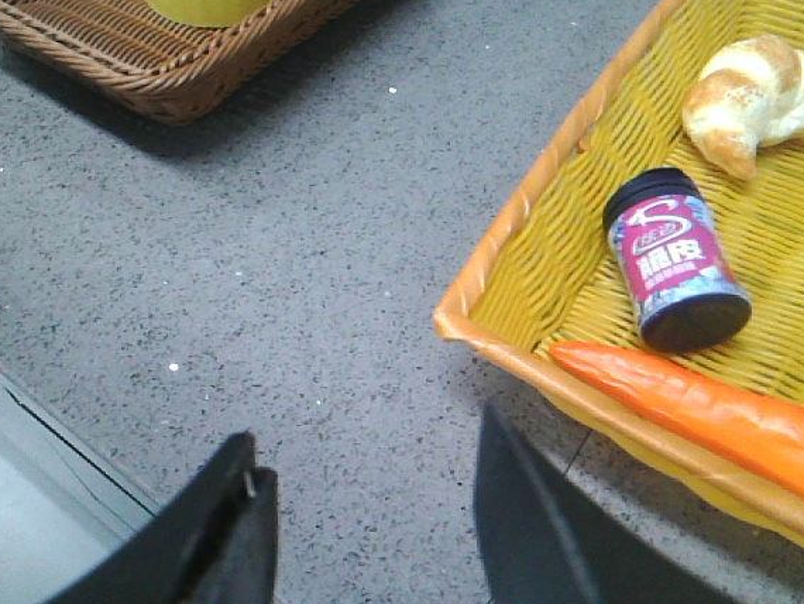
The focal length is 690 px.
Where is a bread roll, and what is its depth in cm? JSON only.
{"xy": [752, 96], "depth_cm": 38.3}
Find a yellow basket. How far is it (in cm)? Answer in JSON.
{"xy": [518, 270], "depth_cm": 31.0}
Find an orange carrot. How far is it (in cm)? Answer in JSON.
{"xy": [686, 408], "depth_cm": 28.7}
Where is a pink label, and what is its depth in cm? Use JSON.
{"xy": [674, 261], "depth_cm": 31.1}
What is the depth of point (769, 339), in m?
0.338
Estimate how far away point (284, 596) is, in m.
0.276
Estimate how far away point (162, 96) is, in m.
0.376
